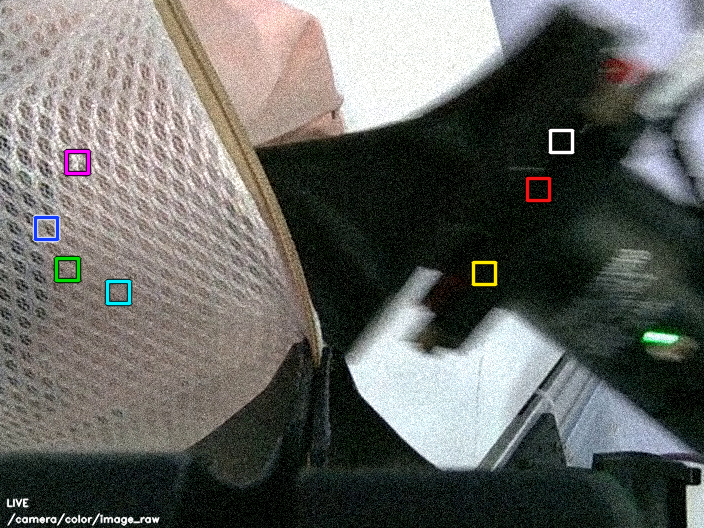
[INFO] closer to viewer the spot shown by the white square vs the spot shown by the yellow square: spot shown by the white square
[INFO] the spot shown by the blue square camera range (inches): 5.0
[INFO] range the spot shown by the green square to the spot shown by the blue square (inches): 0.4
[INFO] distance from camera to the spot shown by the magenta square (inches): 4.9
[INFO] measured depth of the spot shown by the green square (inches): 5.1
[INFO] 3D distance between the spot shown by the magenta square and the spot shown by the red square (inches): 4.1
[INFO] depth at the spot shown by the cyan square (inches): 5.2
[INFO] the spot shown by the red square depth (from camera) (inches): 5.2
